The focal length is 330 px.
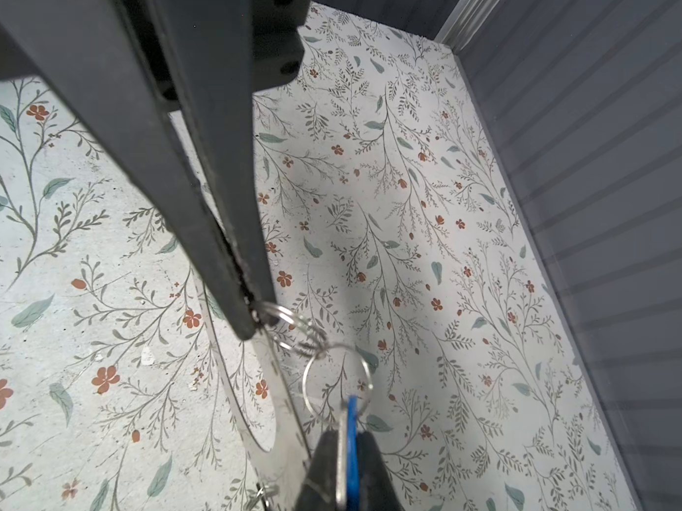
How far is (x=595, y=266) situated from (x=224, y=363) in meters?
0.55

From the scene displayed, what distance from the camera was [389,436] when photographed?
0.34 meters

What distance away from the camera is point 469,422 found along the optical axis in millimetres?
378

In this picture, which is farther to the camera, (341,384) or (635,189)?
(635,189)

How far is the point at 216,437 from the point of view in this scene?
0.911 feet

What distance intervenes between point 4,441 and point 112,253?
14.3 cm

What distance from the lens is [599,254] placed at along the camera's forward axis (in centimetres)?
50.1

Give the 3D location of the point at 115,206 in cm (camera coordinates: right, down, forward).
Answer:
(-21.0, -4.3, 31.6)

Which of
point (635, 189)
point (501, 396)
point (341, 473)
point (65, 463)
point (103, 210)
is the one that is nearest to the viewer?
point (341, 473)

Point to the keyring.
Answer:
[311,341]

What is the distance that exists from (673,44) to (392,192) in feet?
1.30

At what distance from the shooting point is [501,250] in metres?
0.52

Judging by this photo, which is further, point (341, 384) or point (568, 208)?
point (568, 208)

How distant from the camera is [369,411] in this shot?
33.7cm

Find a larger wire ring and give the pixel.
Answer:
(337, 378)

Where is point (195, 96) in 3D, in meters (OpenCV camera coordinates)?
(-0.029, -0.030, 0.067)

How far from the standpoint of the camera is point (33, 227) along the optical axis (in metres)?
0.28

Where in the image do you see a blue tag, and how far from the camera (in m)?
[352,454], 0.078 m

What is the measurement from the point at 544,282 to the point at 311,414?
430mm

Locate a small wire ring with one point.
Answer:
[285, 314]

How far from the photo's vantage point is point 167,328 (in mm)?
294
